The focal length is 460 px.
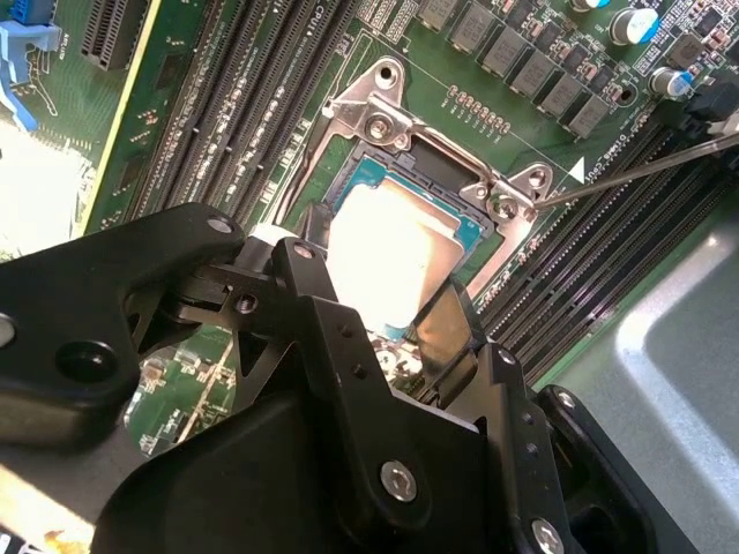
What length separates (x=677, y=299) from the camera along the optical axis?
0.514 ft

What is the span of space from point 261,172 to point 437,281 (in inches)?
2.56

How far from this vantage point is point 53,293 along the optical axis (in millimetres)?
63

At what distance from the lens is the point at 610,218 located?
5.81 inches

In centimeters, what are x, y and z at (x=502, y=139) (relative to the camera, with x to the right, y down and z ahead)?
(4.0, -4.1, 13.5)

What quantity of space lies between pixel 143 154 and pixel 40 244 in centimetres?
5.9

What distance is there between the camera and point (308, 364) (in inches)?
3.22

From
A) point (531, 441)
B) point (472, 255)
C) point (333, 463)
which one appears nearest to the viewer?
point (333, 463)

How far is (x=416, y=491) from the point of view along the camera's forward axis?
64mm

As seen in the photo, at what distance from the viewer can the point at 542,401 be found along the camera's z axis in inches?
4.48

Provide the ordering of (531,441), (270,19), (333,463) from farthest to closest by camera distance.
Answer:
1. (270,19)
2. (531,441)
3. (333,463)

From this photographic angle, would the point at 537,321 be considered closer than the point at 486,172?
No

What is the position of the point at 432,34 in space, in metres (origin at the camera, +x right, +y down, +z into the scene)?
(0.017, -0.065, 0.122)

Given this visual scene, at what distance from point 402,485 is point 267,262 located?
0.06m

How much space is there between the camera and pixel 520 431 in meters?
0.09

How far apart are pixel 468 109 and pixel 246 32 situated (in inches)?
2.52

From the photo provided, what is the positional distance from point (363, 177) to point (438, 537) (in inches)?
3.82

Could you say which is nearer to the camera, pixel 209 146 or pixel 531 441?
pixel 531 441

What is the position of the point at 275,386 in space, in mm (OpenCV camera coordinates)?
(-18, 21, 89)

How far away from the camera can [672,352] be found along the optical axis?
150 mm

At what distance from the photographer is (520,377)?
11.5 cm

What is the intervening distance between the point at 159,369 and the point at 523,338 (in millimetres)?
141

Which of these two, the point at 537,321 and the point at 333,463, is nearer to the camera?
the point at 333,463
